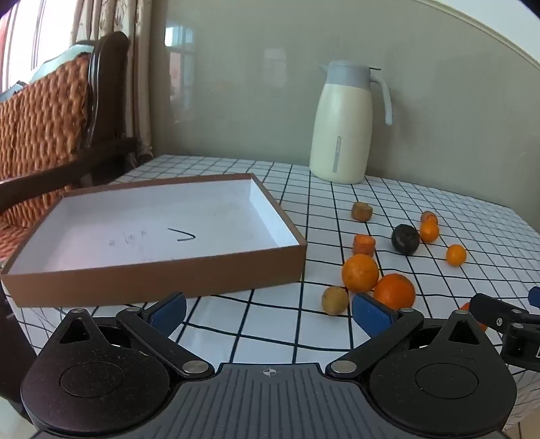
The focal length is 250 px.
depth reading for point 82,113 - 464 millimeters
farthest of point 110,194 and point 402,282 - point 110,194
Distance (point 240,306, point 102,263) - 174 millimeters
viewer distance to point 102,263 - 247 millimeters
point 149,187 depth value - 356 millimeters
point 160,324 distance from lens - 100 millimeters
